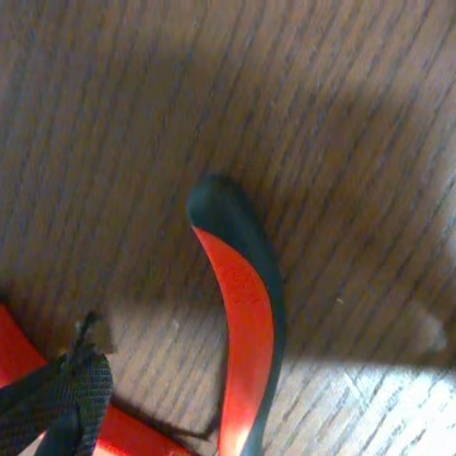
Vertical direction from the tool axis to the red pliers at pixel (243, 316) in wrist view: up
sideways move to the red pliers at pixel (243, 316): 10 mm to the left
